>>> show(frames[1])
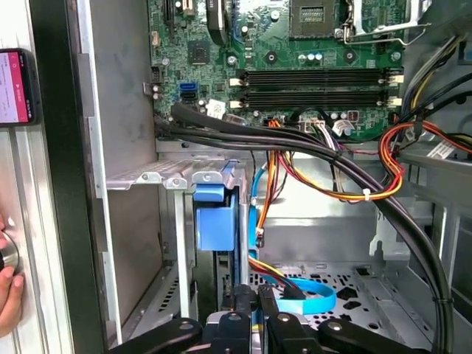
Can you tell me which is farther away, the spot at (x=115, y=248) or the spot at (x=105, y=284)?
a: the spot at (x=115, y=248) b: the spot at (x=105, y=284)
a: the spot at (x=115, y=248)

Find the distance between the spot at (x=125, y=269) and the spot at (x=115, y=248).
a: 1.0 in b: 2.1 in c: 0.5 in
a: 1.0 in

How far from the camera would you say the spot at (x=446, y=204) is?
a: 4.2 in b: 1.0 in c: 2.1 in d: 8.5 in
d: 8.5 in

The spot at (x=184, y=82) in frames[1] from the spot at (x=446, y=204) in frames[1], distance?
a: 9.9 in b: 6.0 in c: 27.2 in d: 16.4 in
a: 9.9 in

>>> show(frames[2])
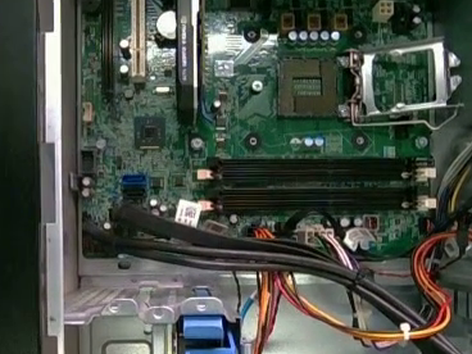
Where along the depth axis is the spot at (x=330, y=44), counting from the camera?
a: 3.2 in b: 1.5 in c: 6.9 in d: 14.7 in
d: 14.7 in

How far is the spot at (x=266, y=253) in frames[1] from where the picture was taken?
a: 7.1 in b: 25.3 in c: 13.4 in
c: 13.4 in

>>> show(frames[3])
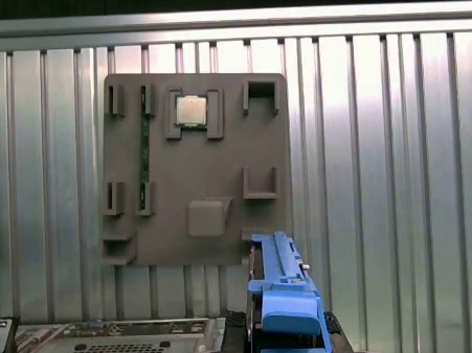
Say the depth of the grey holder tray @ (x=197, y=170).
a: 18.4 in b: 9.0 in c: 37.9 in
a: 18.4 in

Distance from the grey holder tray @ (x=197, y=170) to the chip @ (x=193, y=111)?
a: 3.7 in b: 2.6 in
b: 2.6 in

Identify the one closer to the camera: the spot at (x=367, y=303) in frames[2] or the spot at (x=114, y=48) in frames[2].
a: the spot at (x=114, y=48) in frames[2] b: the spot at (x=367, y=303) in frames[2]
b: the spot at (x=367, y=303) in frames[2]

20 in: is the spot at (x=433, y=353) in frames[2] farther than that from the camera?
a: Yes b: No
b: No

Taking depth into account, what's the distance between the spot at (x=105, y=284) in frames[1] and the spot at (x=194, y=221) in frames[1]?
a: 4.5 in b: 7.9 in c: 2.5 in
c: 2.5 in

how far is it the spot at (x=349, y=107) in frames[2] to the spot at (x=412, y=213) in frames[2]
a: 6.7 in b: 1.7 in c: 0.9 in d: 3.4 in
d: 3.4 in

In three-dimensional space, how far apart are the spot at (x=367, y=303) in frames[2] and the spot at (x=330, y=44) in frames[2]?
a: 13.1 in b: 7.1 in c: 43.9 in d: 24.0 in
b: 7.1 in

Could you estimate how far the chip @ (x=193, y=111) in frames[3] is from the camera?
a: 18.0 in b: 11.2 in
a: 18.0 in

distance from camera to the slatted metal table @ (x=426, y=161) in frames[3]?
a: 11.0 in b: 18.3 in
b: 18.3 in

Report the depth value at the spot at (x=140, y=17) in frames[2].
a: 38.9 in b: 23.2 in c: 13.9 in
c: 13.9 in

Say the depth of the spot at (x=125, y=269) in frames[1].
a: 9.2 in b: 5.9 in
a: 9.2 in

